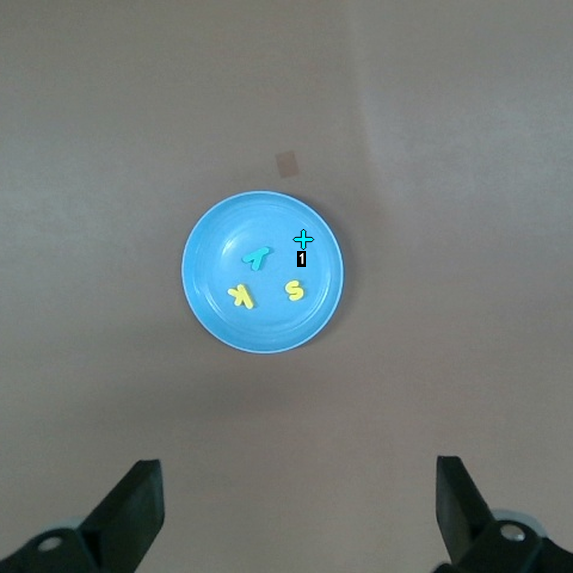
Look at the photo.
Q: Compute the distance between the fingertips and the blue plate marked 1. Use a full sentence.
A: Distance from the claw tips to the blue plate marked 1 is estimated at 0.428 meters.
